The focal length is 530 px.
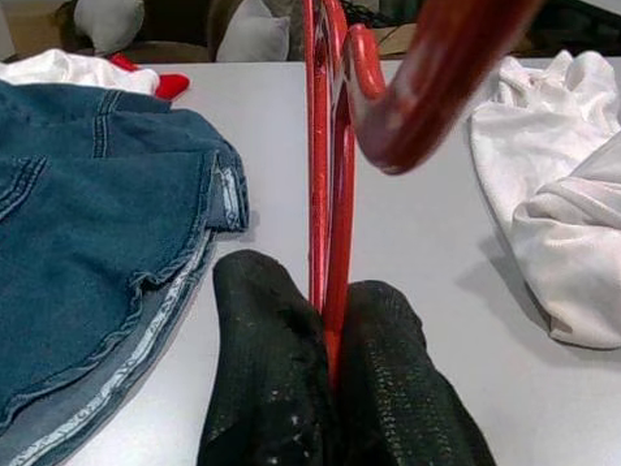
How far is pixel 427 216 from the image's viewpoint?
0.369 m

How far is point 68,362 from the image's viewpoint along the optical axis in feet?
0.781

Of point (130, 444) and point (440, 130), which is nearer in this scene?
point (440, 130)

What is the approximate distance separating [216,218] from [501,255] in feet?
0.586

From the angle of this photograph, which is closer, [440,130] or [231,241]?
[440,130]

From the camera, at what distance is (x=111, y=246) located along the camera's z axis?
0.298 metres

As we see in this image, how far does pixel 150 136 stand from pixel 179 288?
0.158 meters

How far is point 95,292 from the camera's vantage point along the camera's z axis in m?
0.273

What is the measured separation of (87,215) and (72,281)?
57 millimetres

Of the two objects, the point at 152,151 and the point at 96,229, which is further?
the point at 152,151

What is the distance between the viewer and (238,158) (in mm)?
418

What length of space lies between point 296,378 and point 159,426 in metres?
0.181

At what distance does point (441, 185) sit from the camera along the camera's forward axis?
0.409 metres

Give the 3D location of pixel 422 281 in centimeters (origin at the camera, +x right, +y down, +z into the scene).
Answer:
(6.4, 2.8, 30.8)

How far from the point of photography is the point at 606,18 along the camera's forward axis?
924mm

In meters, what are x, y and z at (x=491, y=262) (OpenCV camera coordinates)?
(0.108, 0.018, 0.325)

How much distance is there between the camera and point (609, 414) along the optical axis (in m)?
0.231
